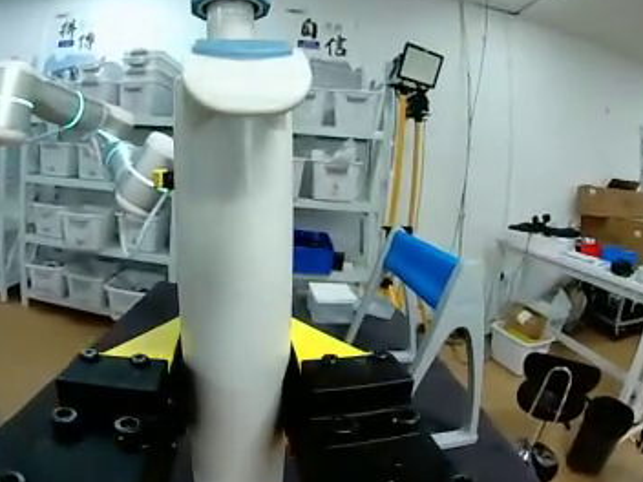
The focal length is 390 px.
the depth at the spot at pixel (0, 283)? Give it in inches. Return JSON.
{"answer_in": 81.2}
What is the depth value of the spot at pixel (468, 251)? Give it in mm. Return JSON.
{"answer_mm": 2947}
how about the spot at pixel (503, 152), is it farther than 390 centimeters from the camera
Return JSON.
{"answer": false}
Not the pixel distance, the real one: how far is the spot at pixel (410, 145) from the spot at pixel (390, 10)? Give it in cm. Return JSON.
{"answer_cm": 107.3}
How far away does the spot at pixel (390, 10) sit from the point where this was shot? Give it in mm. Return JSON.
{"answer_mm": 2567}
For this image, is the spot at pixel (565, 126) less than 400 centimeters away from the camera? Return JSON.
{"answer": true}
